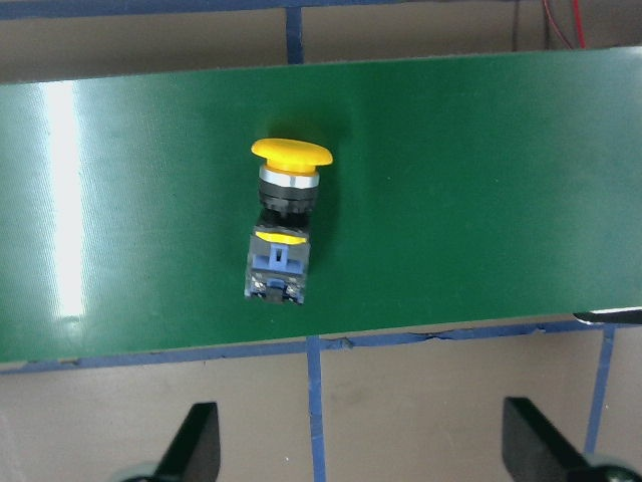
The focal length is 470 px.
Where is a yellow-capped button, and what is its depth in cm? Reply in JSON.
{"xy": [297, 158], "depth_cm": 22.4}
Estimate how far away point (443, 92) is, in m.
0.241
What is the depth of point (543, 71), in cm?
24.1
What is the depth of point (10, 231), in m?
0.245
